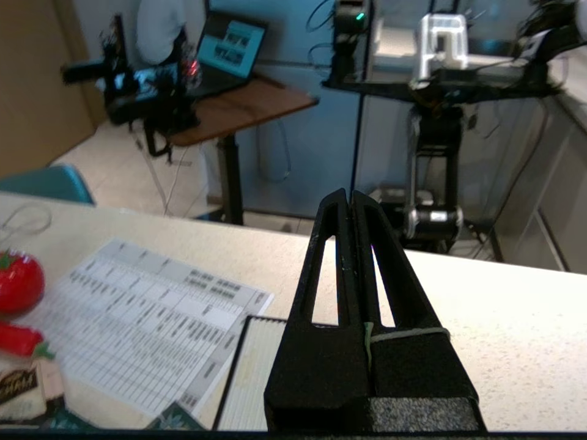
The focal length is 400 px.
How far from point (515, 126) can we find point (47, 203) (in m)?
1.676

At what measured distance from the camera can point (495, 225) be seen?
72.56 inches

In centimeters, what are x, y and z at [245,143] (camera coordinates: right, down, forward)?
(-21.3, -34.5, 182.8)

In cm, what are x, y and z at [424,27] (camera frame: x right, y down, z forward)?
(43.1, -62.9, 128.3)

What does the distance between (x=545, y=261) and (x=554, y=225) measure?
5.03 inches

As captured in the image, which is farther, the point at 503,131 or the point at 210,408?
the point at 503,131

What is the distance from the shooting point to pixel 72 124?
2.541 meters

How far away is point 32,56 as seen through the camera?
2273mm

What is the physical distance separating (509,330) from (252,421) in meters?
0.401

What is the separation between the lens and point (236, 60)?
4.492ft

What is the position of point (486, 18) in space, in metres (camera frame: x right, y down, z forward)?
(0.918, -0.958, 1.844)

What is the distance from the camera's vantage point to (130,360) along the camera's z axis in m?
0.474

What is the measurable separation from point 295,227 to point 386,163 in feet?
1.799

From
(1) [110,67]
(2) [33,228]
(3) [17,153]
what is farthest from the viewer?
(3) [17,153]

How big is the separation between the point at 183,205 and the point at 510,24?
1810 mm

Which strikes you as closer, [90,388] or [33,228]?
[90,388]

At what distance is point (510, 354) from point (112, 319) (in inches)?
20.08

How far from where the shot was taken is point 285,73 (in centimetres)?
158.2

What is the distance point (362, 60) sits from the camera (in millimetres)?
1571

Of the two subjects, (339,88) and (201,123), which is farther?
(339,88)

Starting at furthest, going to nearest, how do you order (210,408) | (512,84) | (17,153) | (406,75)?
(17,153) → (406,75) → (512,84) → (210,408)

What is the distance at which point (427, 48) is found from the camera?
4.278 ft

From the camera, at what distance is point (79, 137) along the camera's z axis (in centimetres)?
260.2
